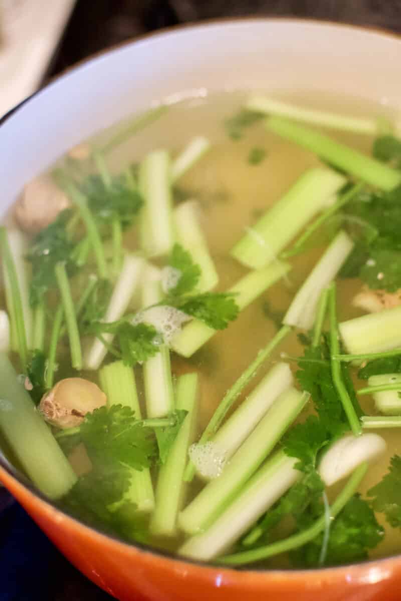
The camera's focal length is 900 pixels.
Query: Compute the depth of the celery stalk piece located at (176, 462) in camera coordinates. Tell me briefly.
Result: Close to 36.2 centimetres.
Query: Compute the depth of the cilantro leaf located at (48, 255) in camera coordinates. Tell me briefly.
Result: Close to 43.5 centimetres.
Query: Compute the depth of the cilantro stem located at (235, 393) in camera coordinates. Tell me briefly.
Result: Close to 38.1 centimetres.
Query: Compute the depth of the green herb leaf located at (184, 270) in camera coordinates. Tell me briefly.
Result: Close to 42.4 centimetres.
Query: Compute the depth of point (169, 37) in camera coordinates. Tell me briefly.
Result: Close to 48.4 centimetres.
Query: Compute the depth of point (388, 397) in camera coordinates. Tell me briefly.
Result: Close to 37.2 centimetres.
Query: Guess how far point (130, 58) is from the lens. Answer in a sentence.
Result: I'd estimate 48.1 centimetres.
Query: How much distance separates the camera from point (186, 110)? Answer in a sentence.
Result: I'd estimate 52.6 centimetres.
